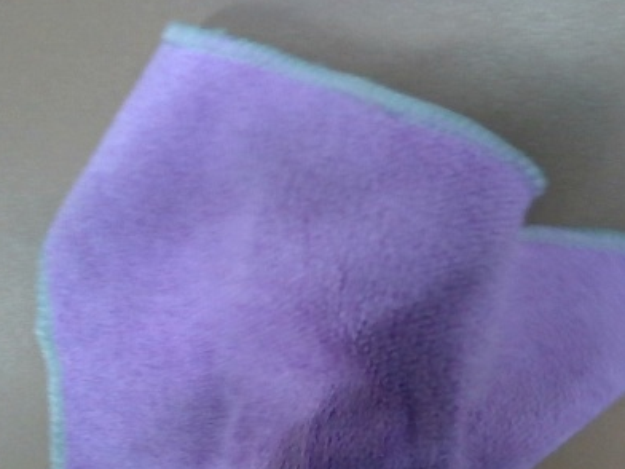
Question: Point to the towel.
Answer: (x=327, y=334)

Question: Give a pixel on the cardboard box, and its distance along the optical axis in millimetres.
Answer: The camera can't see the cardboard box from here.

